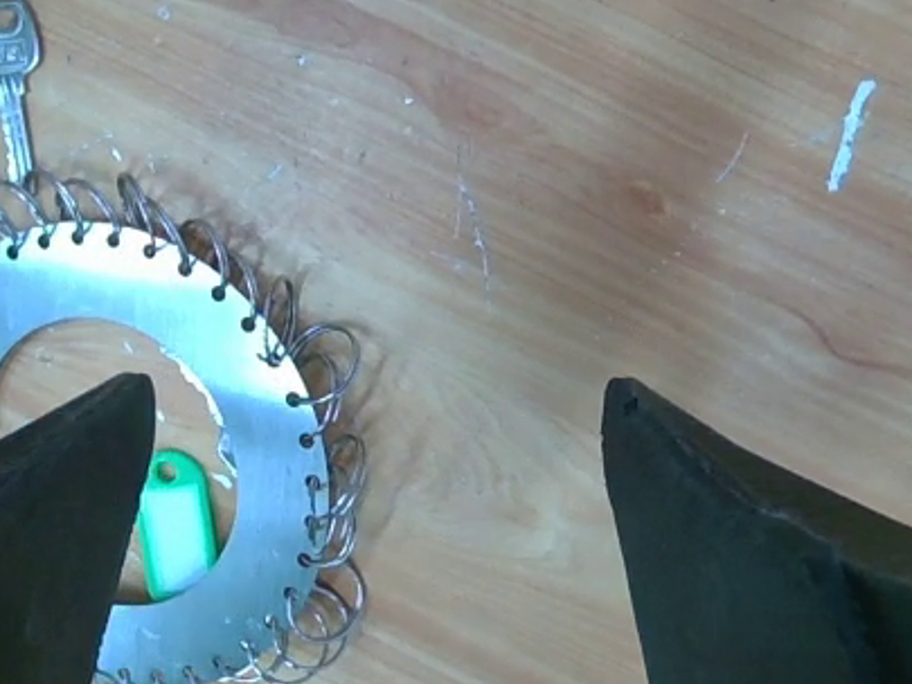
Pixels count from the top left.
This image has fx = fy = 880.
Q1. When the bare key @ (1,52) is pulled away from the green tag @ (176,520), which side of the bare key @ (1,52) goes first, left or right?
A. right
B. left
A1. B

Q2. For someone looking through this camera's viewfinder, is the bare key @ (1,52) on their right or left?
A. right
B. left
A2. B

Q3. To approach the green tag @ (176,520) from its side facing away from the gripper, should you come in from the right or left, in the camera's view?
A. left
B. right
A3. A

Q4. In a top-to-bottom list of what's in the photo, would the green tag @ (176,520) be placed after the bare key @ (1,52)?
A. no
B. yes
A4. B

